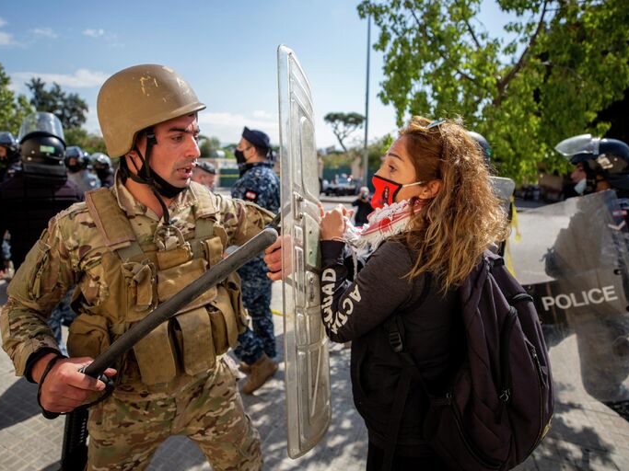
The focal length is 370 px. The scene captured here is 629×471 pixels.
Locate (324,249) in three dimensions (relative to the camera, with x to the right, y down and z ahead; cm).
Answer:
(4, 5, 140)

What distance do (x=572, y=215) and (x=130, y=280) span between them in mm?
2840

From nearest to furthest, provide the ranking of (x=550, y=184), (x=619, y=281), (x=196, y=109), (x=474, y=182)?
(x=474, y=182)
(x=196, y=109)
(x=619, y=281)
(x=550, y=184)

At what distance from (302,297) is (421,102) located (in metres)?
3.52

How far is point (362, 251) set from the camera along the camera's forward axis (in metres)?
1.75

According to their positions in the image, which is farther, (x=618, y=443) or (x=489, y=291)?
(x=618, y=443)

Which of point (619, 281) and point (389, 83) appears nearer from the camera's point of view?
point (619, 281)

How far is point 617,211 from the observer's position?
97.3 inches

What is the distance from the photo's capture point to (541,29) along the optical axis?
3.87 metres

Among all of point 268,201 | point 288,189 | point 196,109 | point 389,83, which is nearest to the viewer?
point 288,189

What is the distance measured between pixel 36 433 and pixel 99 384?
215cm

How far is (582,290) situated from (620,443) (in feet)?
3.99

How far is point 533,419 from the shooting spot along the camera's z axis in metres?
1.23

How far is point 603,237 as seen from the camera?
246 centimetres

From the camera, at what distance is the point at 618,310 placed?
7.83 ft

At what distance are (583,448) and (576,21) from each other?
12.9 ft

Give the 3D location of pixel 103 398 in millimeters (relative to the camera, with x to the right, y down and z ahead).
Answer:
(-788, 611, 1400)

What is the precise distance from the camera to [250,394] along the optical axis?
3.29 metres

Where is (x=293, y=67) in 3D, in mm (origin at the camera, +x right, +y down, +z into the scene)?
(-67, -535, 1187)

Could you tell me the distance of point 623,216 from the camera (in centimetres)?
247

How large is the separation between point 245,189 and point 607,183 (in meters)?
2.93

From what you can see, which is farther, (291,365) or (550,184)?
(550,184)

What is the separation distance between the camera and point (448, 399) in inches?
50.6
